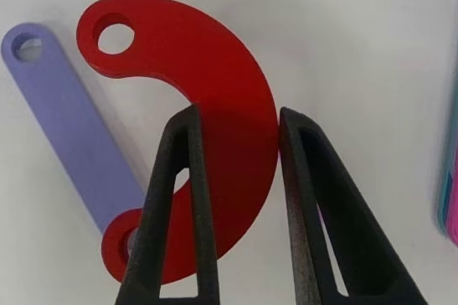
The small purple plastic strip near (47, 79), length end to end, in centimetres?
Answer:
7 centimeters.
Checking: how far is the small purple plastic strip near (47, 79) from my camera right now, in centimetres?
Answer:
18 centimeters or so.
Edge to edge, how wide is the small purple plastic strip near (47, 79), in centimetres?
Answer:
Approximately 2 centimeters.
